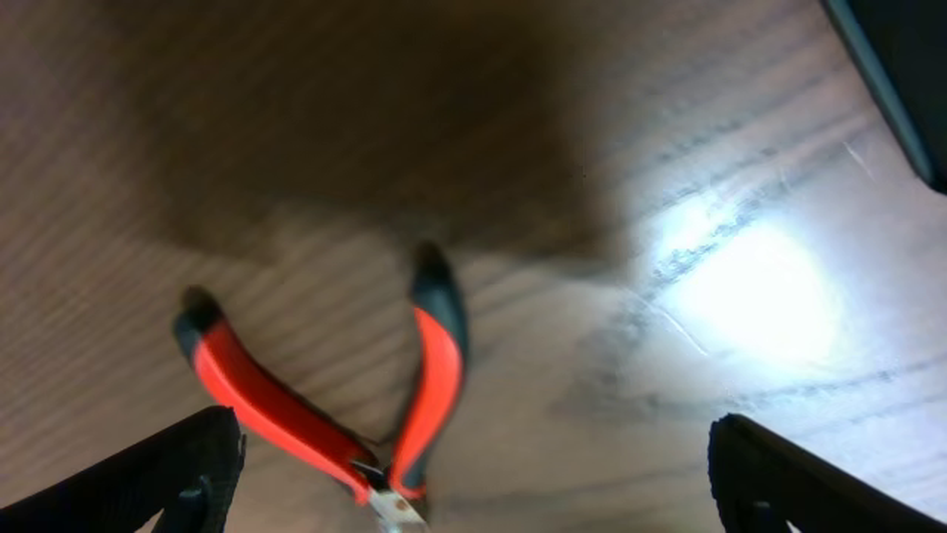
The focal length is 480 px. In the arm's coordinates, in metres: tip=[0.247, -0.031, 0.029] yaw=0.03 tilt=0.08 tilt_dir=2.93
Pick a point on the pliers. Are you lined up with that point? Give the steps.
Pliers: at (437, 385)
Spot straight below the gripper: (486, 321)
Error right in the image ≈ -0.011 m
Error up in the image ≈ -0.014 m
Image right, in the arm's axes = (cos(yaw), sin(yaw)) = (cos(0.03), sin(0.03)) = (1.000, 0.030)
Image up, in the arm's axes = (-sin(yaw), cos(yaw)) = (-0.030, 1.000)
Move = error right × image right + error up × image up = -0.011 × (1.000, 0.030) + (-0.014) × (-0.030, 1.000) = (-0.011, -0.014) m
New position = tip + move = (0.247, -0.031) + (-0.011, -0.014) = (0.236, -0.045) m
Length of the move = √((-0.011)² + (-0.014)²) = 0.018 m
Lined up (within 0.02 m)? 0.018 < 0.02, so yes
